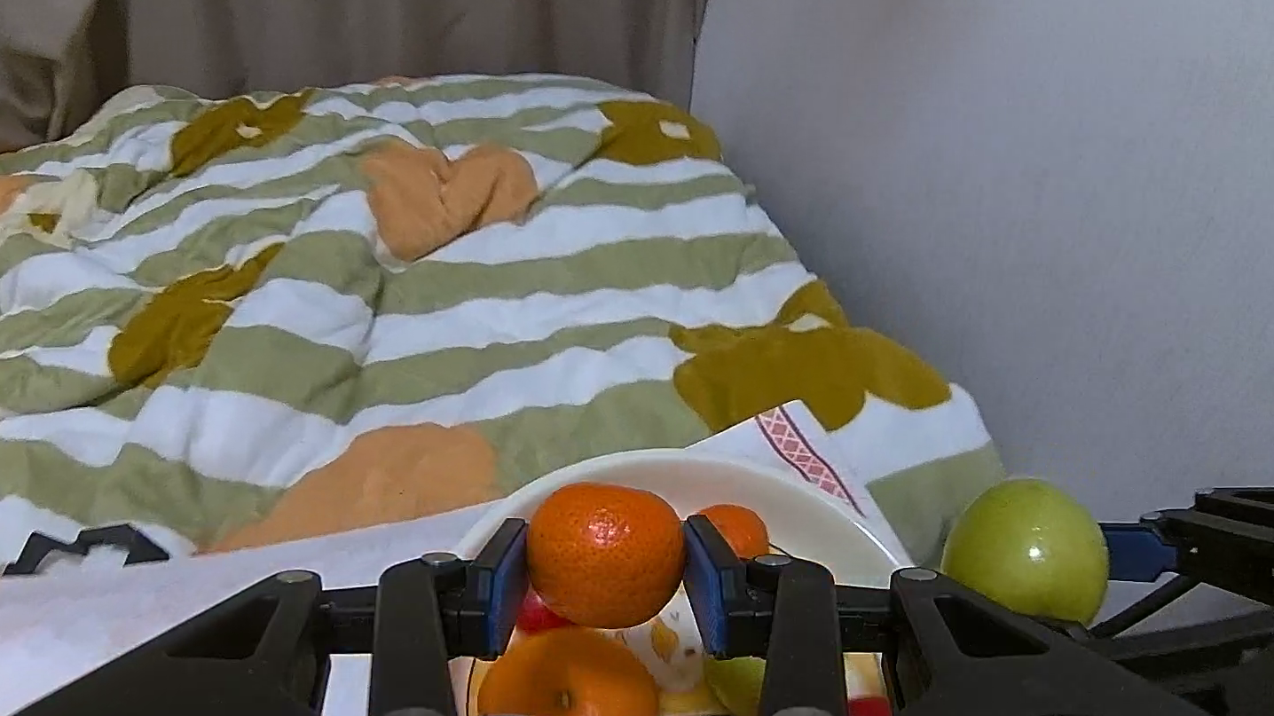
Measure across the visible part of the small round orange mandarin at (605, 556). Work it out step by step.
Physical size ~ 3.1 cm
Edges: (600, 628), (611, 484)
Size in the image = sqrt((611 - 600)**2 + (628 - 484)**2) = 144 px
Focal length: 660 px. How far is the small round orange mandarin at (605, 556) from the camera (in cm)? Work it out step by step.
Depth = focal length * physical size / size in the image = 660 * 3.1 / 144 = 14.2 cm
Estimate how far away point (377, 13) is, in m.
1.029
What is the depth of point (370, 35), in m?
1.059
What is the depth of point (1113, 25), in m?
0.415
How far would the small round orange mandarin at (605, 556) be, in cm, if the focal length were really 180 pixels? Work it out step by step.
Depth = focal length * physical size / size in the image = 180 * 3.1 / 144 = 3.9 cm
